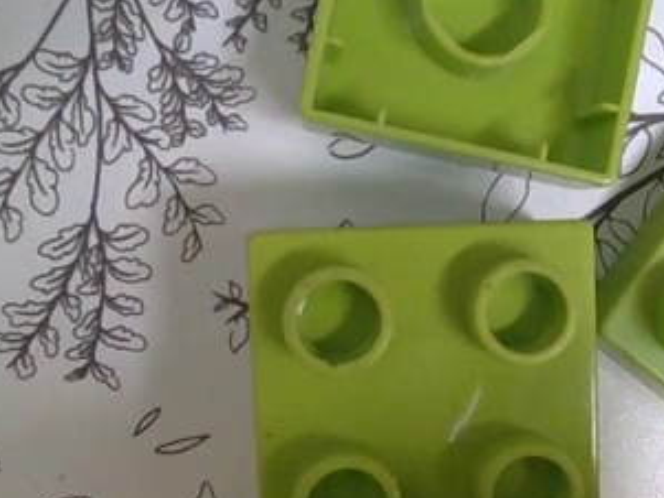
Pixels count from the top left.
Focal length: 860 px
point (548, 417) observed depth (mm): 77
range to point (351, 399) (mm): 78
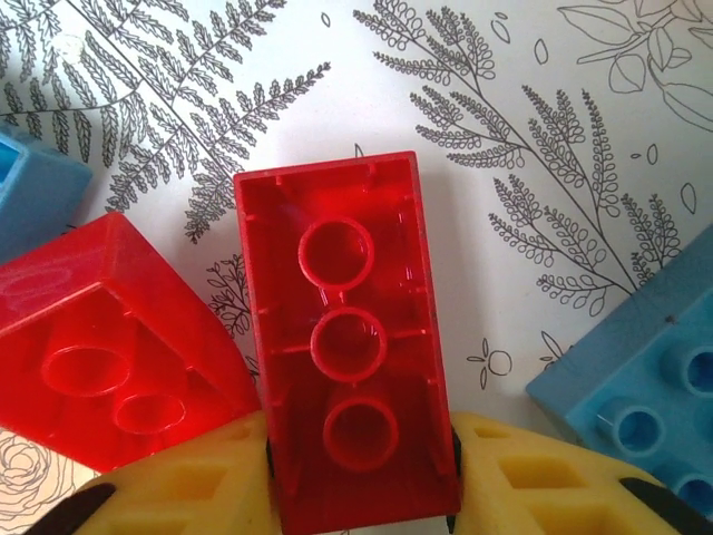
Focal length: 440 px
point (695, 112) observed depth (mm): 99
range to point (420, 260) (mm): 76
